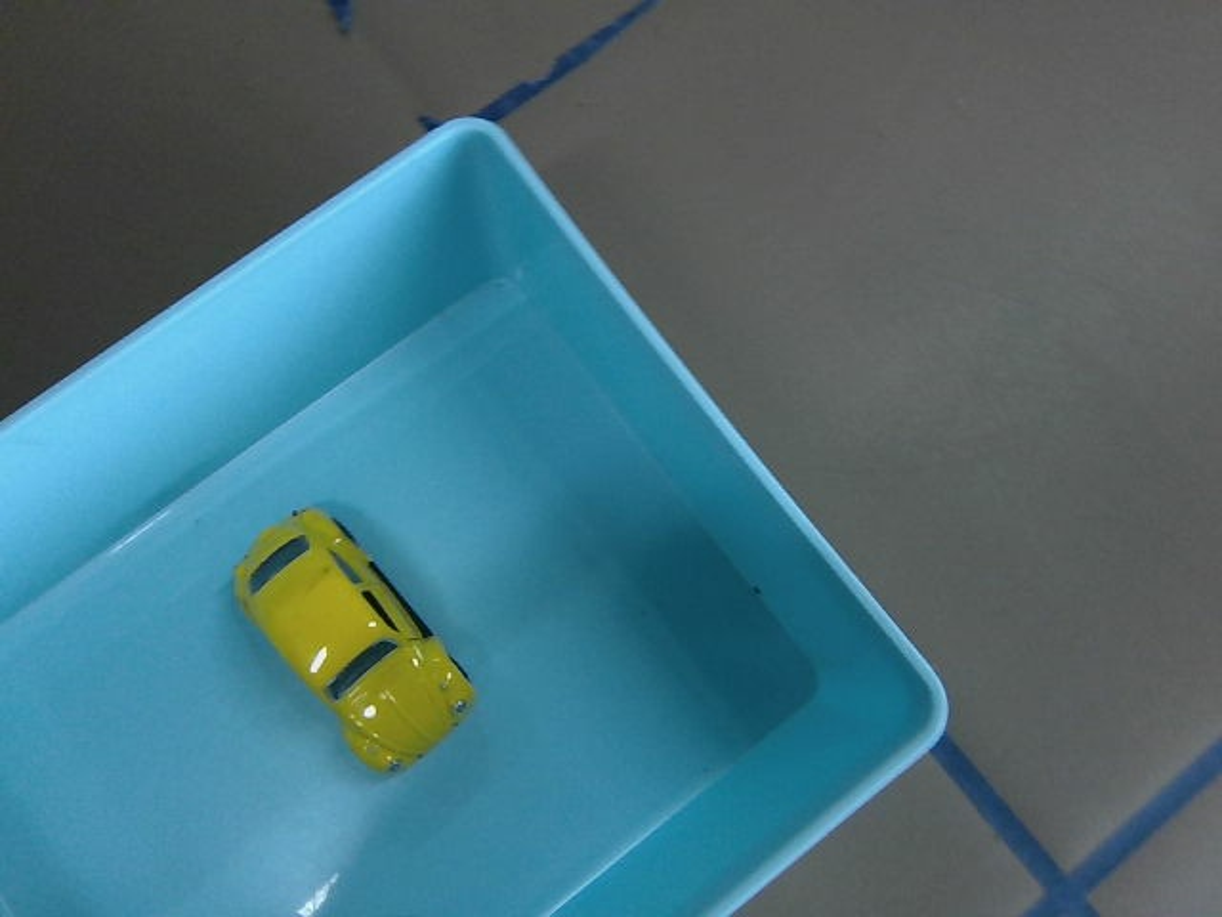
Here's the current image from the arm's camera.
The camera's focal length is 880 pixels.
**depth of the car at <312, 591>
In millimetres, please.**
335 mm.

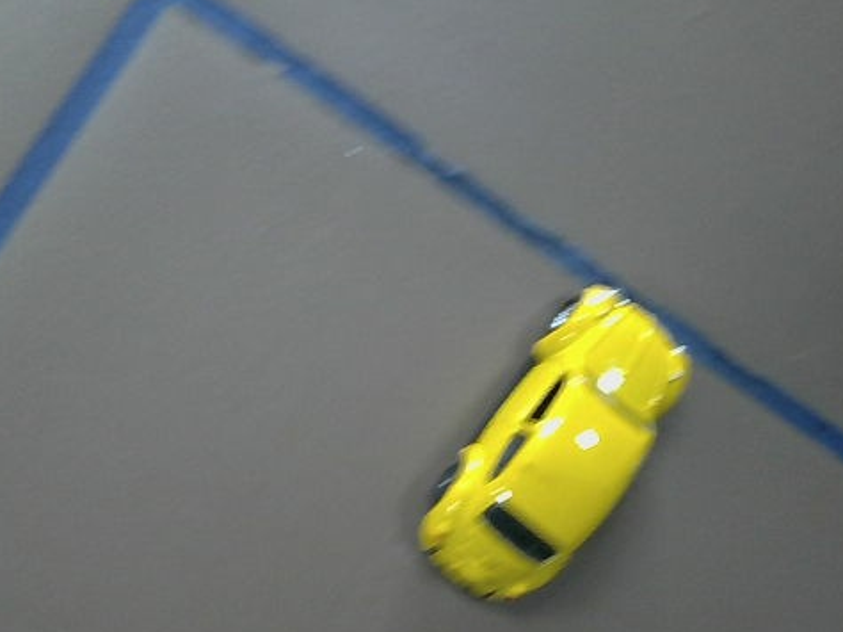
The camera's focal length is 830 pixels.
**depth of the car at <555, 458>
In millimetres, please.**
252 mm.

